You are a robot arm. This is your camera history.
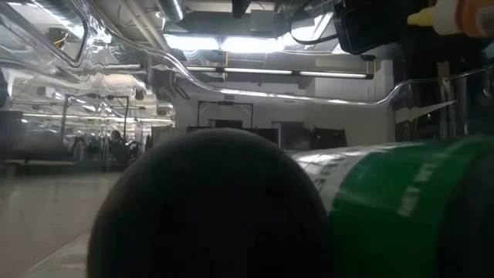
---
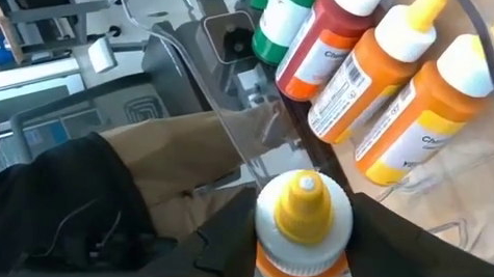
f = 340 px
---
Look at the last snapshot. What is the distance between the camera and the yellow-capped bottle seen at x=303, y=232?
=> approx. 3.4 in
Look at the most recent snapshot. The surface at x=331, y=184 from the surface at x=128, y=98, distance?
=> approx. 56.3 in
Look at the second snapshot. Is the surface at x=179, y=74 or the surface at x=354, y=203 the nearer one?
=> the surface at x=354, y=203
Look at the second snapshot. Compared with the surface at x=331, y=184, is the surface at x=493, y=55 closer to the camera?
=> nope
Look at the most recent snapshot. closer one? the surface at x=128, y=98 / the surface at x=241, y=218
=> the surface at x=241, y=218
